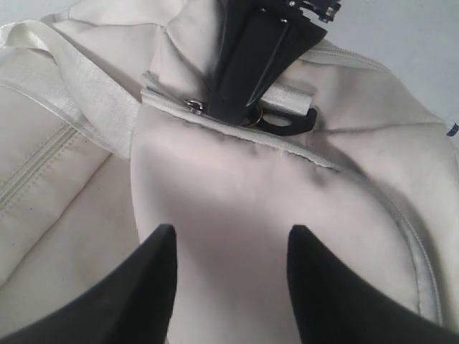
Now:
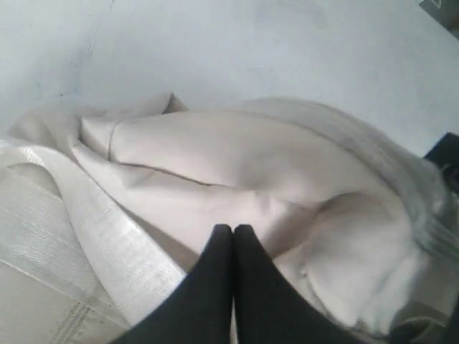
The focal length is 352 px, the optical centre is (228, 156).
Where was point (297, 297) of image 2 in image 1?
on the gripper
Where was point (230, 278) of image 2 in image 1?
on the gripper
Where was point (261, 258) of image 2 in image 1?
on the gripper
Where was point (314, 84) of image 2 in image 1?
[358, 30]
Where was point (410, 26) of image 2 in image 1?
out of view
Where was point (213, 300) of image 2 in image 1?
on the gripper
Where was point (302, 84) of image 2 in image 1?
[345, 30]
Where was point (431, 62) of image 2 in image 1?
out of view
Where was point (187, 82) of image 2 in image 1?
hidden
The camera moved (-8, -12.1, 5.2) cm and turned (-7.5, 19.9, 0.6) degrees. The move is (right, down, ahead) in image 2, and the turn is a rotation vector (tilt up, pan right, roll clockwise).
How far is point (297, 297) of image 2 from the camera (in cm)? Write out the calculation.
Match in image 1: it moves with the camera, so can't triangulate
Depth ≈ 7.6 cm
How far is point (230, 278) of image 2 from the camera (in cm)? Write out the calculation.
Match in image 1: it moves with the camera, so can't triangulate
Depth ≈ 8.7 cm
